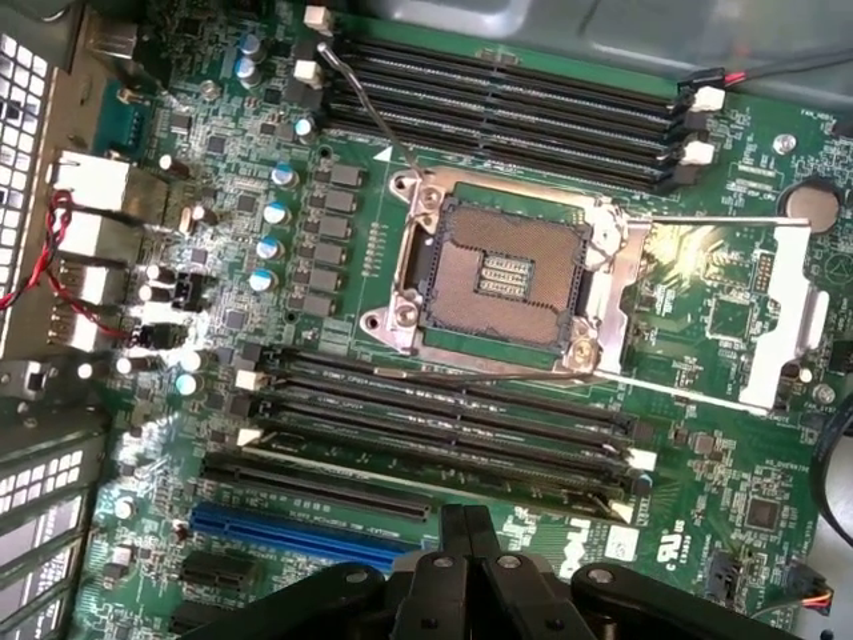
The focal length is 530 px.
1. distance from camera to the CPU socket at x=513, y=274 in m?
0.208 m
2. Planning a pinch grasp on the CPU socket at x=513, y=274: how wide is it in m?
0.059 m
